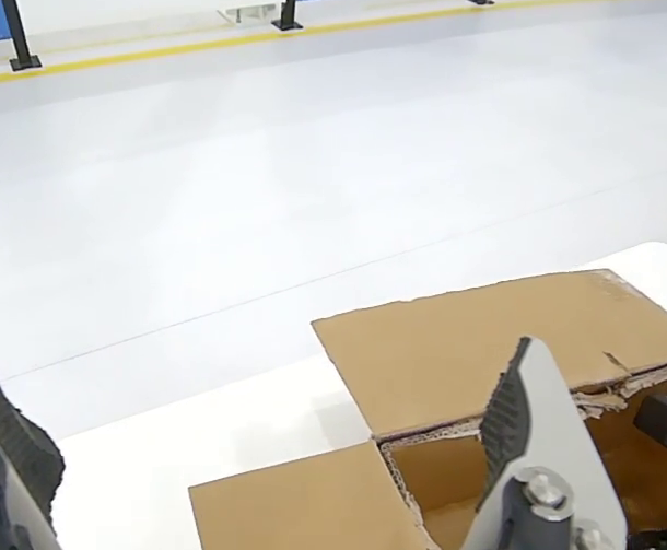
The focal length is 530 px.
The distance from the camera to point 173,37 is 9 feet.
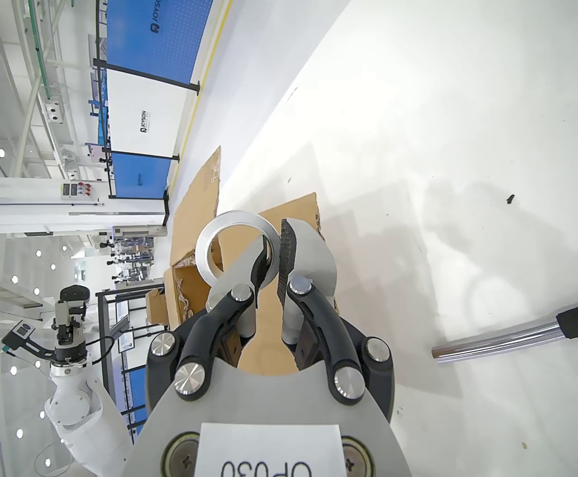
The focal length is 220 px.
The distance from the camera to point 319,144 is 1 foot.
